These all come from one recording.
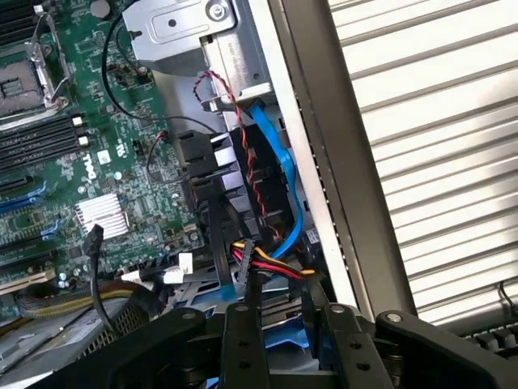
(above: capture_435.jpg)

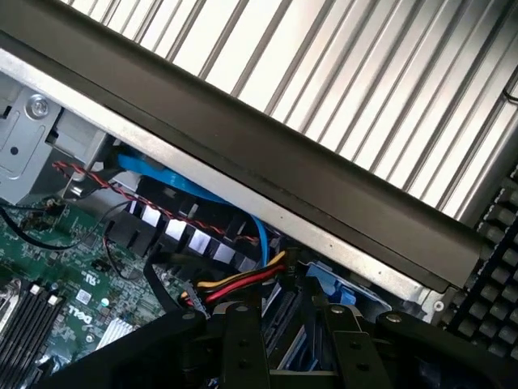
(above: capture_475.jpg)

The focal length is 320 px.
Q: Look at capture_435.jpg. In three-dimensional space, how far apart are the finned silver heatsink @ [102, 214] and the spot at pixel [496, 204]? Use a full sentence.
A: Measured point to point, the finned silver heatsink @ [102, 214] and the spot at pixel [496, 204] are 45.4 cm apart.
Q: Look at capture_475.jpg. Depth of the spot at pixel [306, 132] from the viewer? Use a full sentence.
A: Along the camera's viewing axis, the spot at pixel [306, 132] is 33.3 cm out.
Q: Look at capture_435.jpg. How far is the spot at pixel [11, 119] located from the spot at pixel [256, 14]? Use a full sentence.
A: Going straight from the spot at pixel [11, 119] to the spot at pixel [256, 14] covers 30.0 cm.
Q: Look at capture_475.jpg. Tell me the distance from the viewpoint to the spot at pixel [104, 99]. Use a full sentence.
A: The camera sees the spot at pixel [104, 99] at a depth of 16.3 cm.
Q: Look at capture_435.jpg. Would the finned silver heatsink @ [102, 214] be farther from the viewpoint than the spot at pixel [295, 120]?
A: Yes.
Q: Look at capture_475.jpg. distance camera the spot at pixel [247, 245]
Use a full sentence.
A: The depth of the spot at pixel [247, 245] is 23.0 cm.
